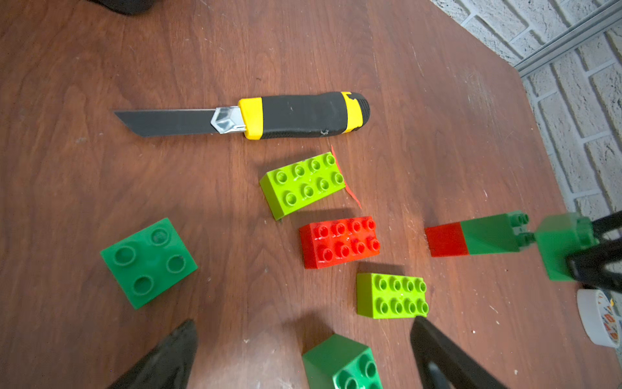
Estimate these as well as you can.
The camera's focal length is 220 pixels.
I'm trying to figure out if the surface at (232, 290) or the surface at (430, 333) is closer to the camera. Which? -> The surface at (430, 333).
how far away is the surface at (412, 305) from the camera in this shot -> 0.186 m.
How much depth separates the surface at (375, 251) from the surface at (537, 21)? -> 0.333 m.
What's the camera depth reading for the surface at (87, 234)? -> 0.116 m.
